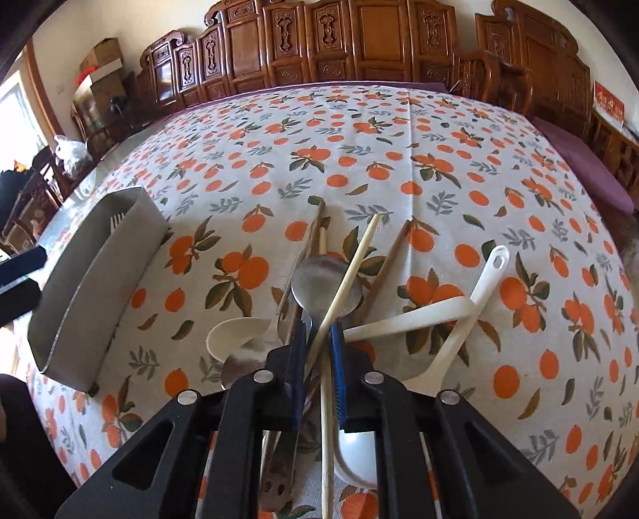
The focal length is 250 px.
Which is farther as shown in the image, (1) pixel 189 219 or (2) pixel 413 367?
(1) pixel 189 219

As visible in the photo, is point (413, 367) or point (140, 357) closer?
point (413, 367)

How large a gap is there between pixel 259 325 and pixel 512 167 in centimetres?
32.9

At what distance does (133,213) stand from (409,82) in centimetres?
112.9

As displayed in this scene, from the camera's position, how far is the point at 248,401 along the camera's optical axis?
0.063 m

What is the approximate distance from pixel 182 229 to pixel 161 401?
16.4 centimetres

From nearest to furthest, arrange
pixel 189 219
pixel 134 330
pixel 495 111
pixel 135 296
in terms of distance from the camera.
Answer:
pixel 134 330 → pixel 135 296 → pixel 189 219 → pixel 495 111

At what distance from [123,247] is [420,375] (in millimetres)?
243

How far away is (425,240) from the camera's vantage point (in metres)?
0.169

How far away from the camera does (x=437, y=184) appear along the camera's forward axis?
204 millimetres

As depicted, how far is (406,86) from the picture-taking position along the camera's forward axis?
0.751 metres

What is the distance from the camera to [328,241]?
0.181 metres

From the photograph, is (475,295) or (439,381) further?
(475,295)

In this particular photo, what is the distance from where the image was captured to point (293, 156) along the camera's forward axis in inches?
10.36

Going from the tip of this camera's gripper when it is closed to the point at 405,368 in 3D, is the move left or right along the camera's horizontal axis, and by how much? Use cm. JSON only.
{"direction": "right", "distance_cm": 4.7}

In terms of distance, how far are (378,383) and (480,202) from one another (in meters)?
0.198

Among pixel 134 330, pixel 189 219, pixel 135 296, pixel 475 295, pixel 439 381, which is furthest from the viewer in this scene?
pixel 189 219

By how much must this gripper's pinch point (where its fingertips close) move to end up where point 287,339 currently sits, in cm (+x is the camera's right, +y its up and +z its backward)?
(-1.9, -0.4, -0.9)

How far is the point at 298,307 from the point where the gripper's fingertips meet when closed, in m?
0.030

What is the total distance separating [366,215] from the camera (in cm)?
19.0

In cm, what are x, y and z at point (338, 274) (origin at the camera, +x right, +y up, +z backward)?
(1.2, -0.3, -14.2)

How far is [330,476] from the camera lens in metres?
0.091

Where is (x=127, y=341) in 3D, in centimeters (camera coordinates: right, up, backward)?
(-16.0, -6.1, -15.3)

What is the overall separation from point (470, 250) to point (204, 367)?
0.203 metres

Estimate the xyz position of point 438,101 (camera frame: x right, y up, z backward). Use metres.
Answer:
(0.237, 0.330, -0.357)

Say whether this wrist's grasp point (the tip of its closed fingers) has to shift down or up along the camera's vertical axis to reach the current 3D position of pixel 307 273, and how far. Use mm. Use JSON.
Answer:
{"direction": "up", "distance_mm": 34}

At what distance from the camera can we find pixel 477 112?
0.325 metres
